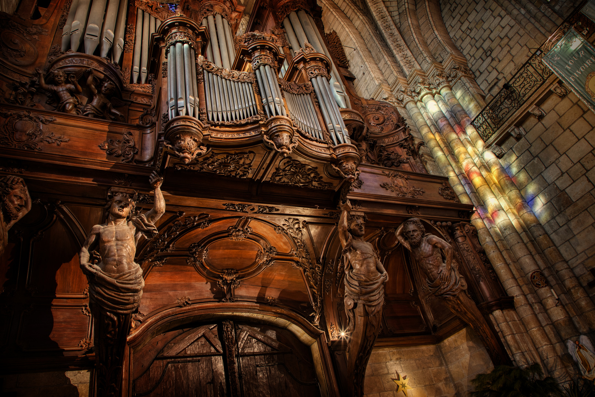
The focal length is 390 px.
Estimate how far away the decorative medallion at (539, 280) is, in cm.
641.0
